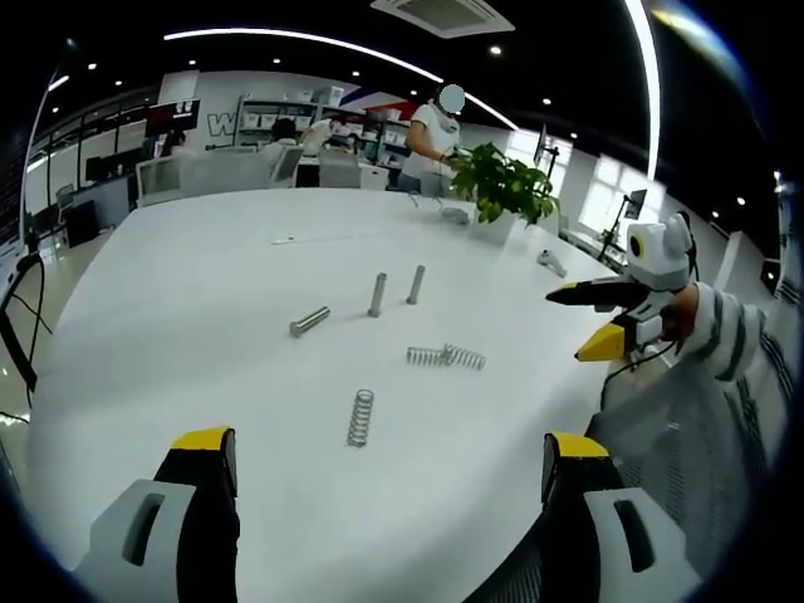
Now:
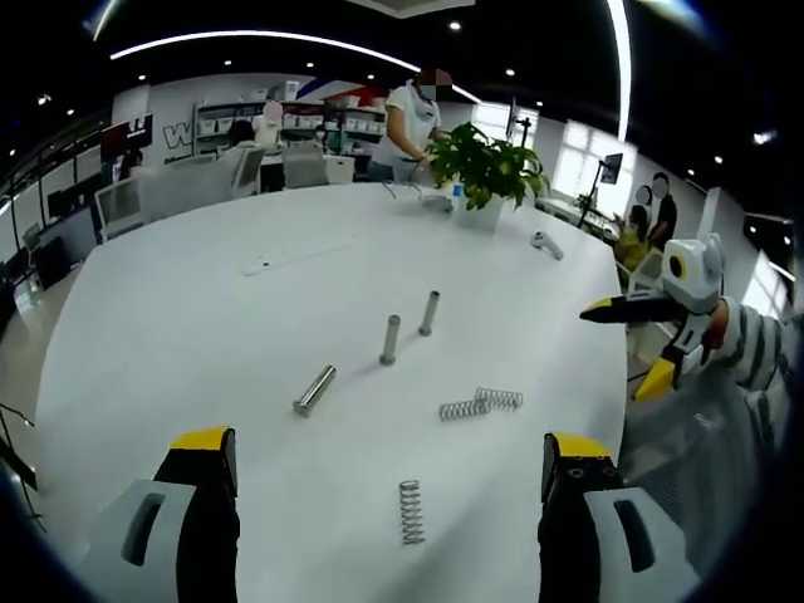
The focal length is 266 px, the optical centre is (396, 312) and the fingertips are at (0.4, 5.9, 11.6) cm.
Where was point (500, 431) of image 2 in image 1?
[461, 382]
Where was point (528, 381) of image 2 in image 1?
[496, 353]
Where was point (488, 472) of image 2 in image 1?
[439, 408]
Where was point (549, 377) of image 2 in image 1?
[518, 355]
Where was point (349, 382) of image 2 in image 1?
[339, 323]
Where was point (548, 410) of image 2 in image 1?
[509, 377]
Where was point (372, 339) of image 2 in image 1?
[365, 297]
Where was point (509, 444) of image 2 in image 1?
[465, 392]
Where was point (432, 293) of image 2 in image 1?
[419, 267]
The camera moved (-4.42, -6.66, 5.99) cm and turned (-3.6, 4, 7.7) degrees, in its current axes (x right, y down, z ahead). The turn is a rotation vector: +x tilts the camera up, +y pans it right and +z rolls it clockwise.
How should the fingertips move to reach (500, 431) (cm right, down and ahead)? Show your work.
Match in image 1: (461, 382)
Lens distortion: too large to triangulate
Estimated depth ≈ 22.8 cm
Right of the camera ≈ 10.2 cm
Down from the camera ≈ 11.6 cm
Offset = (right, down, depth) - fingertips = (10.2, 11.6, 22.8) - (0.4, 5.9, 11.6) = (9.8, 5.7, 11.2) cm
Between the fingers? no
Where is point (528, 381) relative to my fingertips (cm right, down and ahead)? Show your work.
Match in image 1: (496, 353)
Lens distortion: too large to triangulate
Estimated depth ≈ 28.8 cm
Right of the camera ≈ 16.1 cm
Down from the camera ≈ 8.4 cm
Offset = (right, down, depth) - fingertips = (16.1, 8.4, 28.8) - (0.4, 5.9, 11.6) = (15.7, 2.5, 17.2) cm
Between the fingers? no
